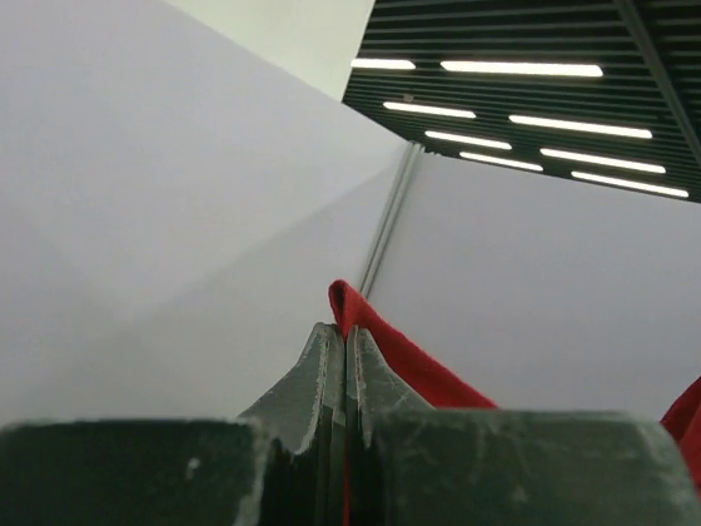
Range to the spot at pixel [555, 351]? A rough figure will do. Reply in plain English. -> 0.95 m, roughly.
Range to the spot at pixel [297, 350]? A rough figure will do. Reply in plain English. -> 1.19 m, roughly.
Range to the spot at pixel [644, 212]? A rough figure will do. Reply in plain English. -> 0.89 m, roughly.
Range to the spot at pixel [397, 199]? A rough figure will do. Reply in plain English. -> 1.22 m, roughly.
Range to the spot at pixel [127, 377]? A rough figure will do. Reply in plain English. -> 0.91 m, roughly.
Range to the spot at pixel [43, 182]? A rough figure will do. Reply in plain English. -> 0.71 m, roughly.
